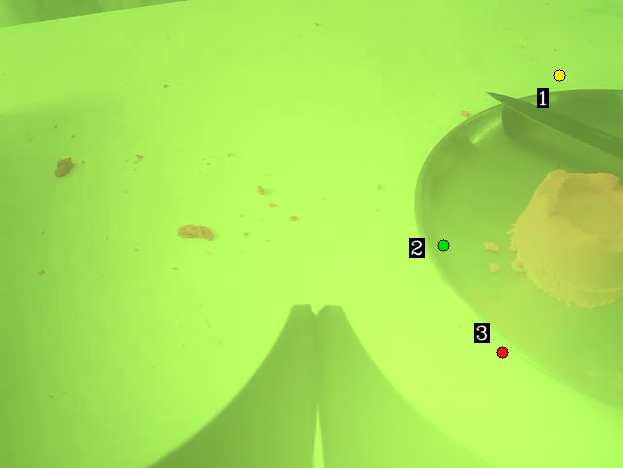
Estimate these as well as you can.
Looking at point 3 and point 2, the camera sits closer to point 3.
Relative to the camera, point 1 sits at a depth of four hundred twenty-four millimetres.
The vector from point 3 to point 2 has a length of seventy-two millimetres.
